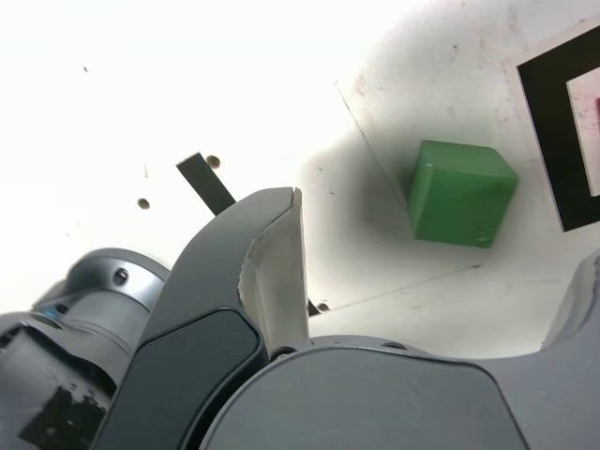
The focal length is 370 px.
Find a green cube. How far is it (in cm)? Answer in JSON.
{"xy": [463, 185], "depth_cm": 17.0}
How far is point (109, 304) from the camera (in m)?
0.261
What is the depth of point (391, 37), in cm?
17.6
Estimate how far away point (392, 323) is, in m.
0.279
